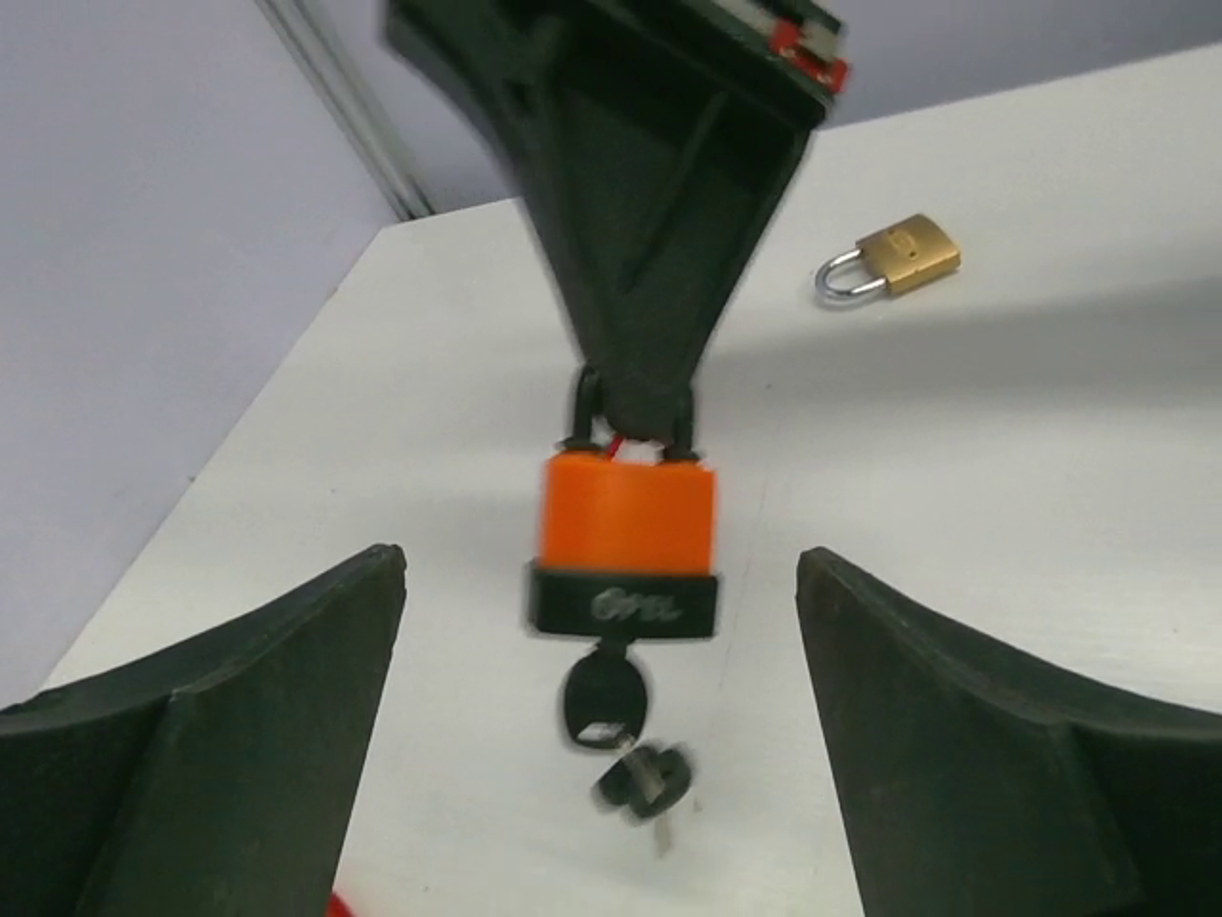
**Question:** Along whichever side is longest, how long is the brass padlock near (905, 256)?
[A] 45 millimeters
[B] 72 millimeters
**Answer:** [B]

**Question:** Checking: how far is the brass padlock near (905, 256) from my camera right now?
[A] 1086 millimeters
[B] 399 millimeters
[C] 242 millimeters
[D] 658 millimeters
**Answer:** [B]

